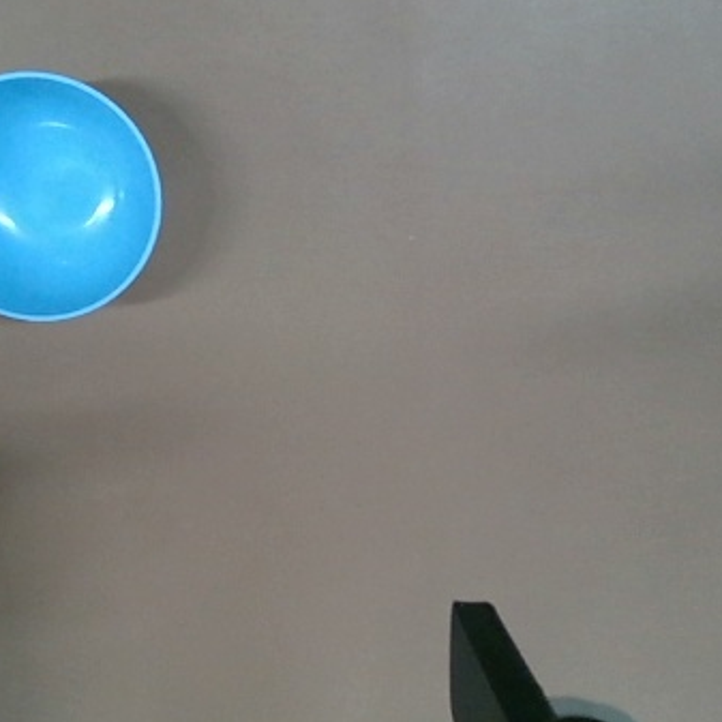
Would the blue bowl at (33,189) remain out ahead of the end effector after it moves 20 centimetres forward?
Yes.
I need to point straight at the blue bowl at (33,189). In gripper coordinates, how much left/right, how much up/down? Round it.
The gripper should go 0.13 metres left and 0.10 metres up.
